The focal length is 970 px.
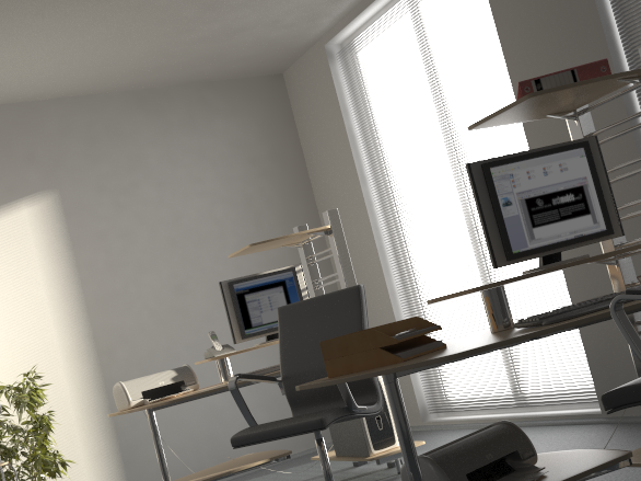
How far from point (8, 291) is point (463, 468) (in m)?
4.71

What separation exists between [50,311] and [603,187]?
4.59 metres

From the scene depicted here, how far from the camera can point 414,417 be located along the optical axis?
280 inches

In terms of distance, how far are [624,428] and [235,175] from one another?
3.85 meters

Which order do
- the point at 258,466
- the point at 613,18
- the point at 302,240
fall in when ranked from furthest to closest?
the point at 302,240
the point at 258,466
the point at 613,18

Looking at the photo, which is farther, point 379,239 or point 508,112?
point 379,239

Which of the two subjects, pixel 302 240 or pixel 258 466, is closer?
pixel 258 466

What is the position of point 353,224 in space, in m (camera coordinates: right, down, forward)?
(0.26, -0.12, 7.39)

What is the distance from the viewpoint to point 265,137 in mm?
7824

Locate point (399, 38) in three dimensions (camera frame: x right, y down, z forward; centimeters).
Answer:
(53, -134, 644)

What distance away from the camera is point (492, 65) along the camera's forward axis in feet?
18.4

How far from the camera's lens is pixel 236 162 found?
7.68m

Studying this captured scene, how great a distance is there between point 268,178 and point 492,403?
2.60 meters

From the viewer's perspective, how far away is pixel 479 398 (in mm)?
6388

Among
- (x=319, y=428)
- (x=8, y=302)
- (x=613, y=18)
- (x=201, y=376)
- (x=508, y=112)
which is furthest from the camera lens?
(x=201, y=376)

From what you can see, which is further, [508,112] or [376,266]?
[376,266]

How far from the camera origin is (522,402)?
19.6 feet

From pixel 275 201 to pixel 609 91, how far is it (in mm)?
4505

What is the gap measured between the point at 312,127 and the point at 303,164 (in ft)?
1.18

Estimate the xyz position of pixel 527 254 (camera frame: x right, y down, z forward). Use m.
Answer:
(0.71, 0.05, 3.29)

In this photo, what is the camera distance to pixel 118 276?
715 centimetres

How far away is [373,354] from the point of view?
2892 mm

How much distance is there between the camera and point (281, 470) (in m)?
6.91
